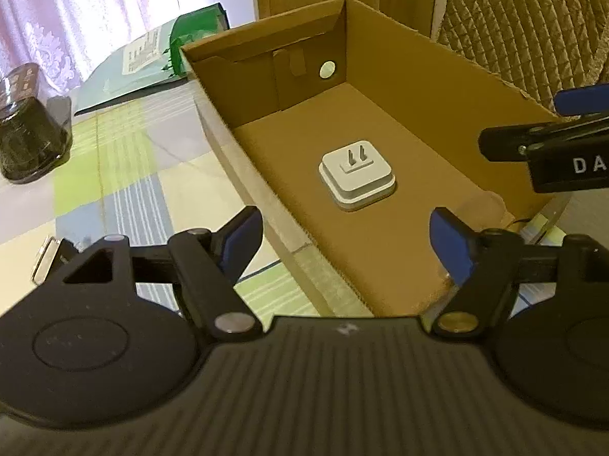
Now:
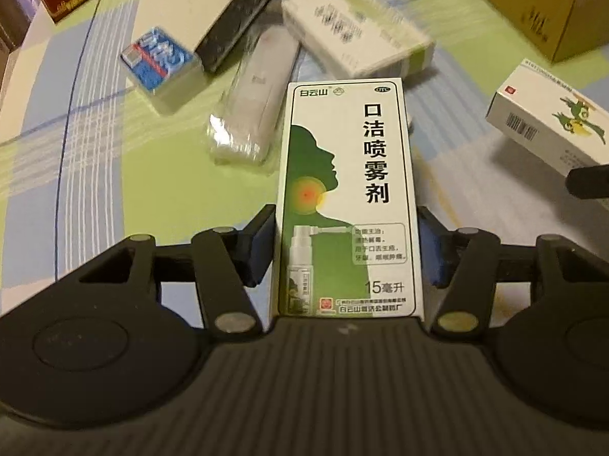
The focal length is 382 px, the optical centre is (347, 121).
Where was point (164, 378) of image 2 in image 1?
on the gripper
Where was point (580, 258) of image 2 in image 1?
on the gripper
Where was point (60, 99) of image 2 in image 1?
out of view
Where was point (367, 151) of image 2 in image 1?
out of view
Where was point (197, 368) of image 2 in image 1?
on the gripper
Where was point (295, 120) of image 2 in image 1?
out of view
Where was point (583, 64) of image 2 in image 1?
hidden
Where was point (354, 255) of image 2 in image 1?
out of view
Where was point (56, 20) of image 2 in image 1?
out of view
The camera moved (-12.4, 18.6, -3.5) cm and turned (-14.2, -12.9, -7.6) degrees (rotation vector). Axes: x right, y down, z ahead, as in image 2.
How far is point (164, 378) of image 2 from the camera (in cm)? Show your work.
Same point in image 1: it moves with the camera, so can't triangulate
Depth: about 4.3 cm
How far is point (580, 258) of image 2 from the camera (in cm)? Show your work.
Same point in image 1: it moves with the camera, so can't triangulate
Depth: about 7.8 cm
